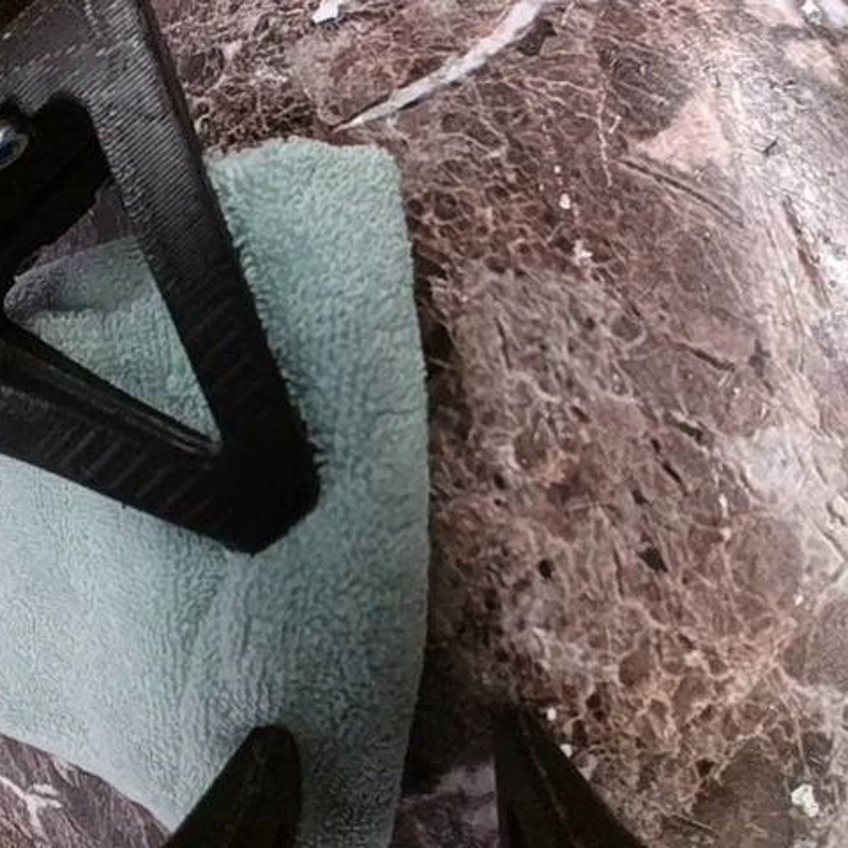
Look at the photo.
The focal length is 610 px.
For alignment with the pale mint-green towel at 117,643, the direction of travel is left.
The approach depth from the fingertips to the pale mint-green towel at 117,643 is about 2cm.
